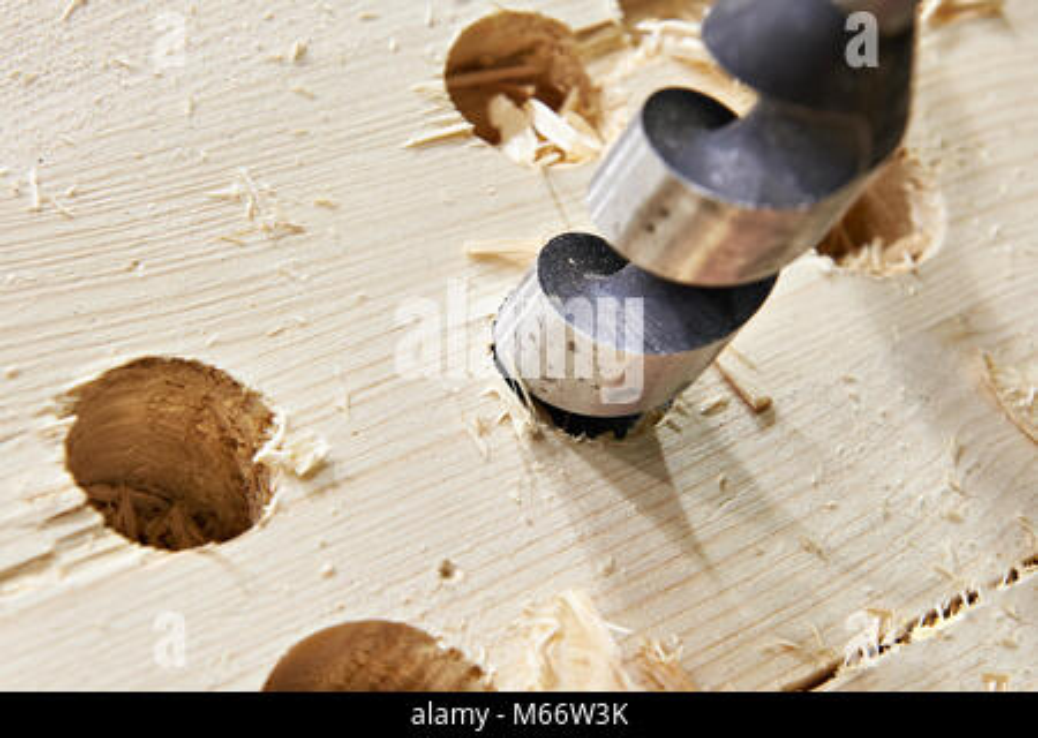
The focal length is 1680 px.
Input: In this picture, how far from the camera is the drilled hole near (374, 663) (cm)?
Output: Around 17.3 centimetres.
